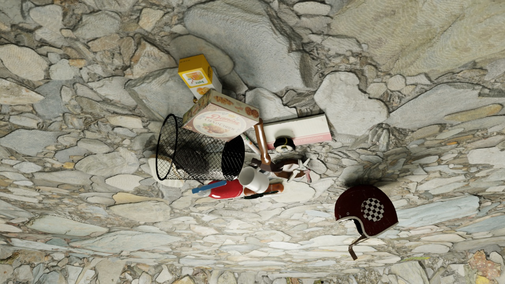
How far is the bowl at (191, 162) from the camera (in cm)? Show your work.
Opposite edges: (174, 153), (208, 171)
Physical span across the line of sight ≈ 12.1 cm
Apparent span = √((208 − 174)² + (171 − 153)²) = 38 px
Focal length ≈ 360 px
Depth = focal length × physical span ÷ apparent span = 360 × 12.1 ÷ 38 = 114.6 cm
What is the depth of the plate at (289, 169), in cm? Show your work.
Opposite edges: (275, 174), (303, 171)
Physical span across the line of sight ≈ 10.1 cm
Apparent span = √((303 − 275)² + (174 − 171)²) = 28 px
Depth = focal length × physical span ÷ apparent span = 360 × 10.1 ÷ 28 = 129.9 cm
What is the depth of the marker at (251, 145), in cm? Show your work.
Opposite edges: (240, 134), (260, 155)
Physical span across the line of sight ≈ 9.0 cm
Apparent span = √((260 − 240)² + (155 − 134)²) = 29 px
Depth = focal length × physical span ÷ apparent span = 360 × 9.0 ÷ 29 = 111.7 cm
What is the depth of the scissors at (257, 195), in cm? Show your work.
Opposite edges: (239, 198), (279, 191)
Physical span across the line of sight ≈ 15.2 cm
Apparent span = √((279 − 239)² + (198 − 191)²) = 41 px
Depth = focal length × physical span ÷ apparent span = 360 × 15.2 ÷ 41 = 133.5 cm
